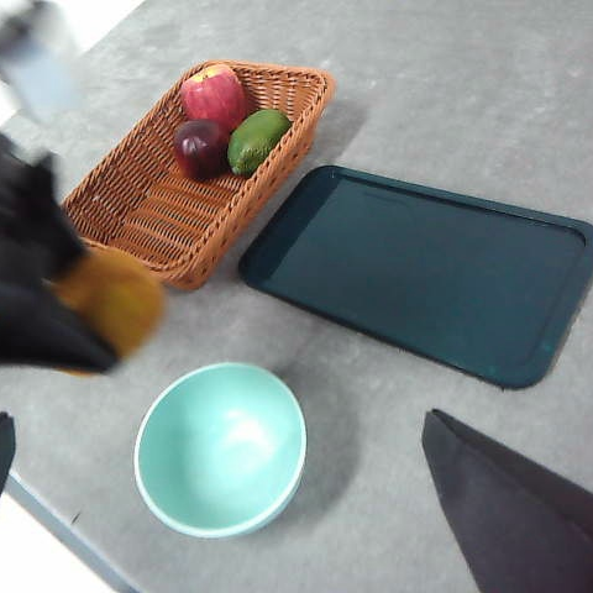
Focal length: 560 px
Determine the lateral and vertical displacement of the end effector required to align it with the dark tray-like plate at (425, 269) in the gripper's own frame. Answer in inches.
Shift 6.7 in to the right and 3.0 in down.
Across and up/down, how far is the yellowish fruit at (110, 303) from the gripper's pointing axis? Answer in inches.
To center the yellowish fruit at (110, 303) on the tool axis, the gripper moves 2.2 in to the left and 1.4 in down.
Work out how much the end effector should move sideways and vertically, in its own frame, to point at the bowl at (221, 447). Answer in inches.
To center the bowl at (221, 447) on the tool axis, the gripper moves 0.1 in to the right and 7.4 in down.
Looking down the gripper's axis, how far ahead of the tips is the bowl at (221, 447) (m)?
0.248 m ahead.
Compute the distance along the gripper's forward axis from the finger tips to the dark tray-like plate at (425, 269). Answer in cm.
It's 33.5 cm.
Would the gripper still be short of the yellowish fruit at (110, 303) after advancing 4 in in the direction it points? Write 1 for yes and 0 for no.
1
